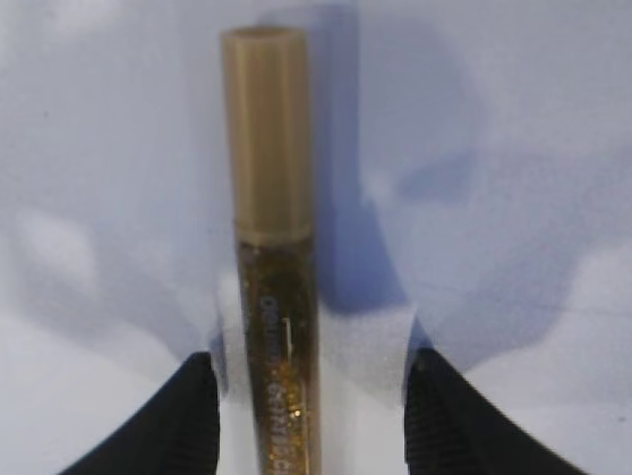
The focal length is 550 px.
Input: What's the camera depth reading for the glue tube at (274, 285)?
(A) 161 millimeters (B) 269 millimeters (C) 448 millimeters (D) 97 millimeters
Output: D
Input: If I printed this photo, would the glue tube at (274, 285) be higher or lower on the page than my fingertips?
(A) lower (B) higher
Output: B
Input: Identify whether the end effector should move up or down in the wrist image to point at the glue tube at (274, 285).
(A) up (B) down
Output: A
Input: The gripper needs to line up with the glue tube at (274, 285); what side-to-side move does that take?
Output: 6 millimeters to the left
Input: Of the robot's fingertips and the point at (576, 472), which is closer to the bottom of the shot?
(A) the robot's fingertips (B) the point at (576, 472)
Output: B
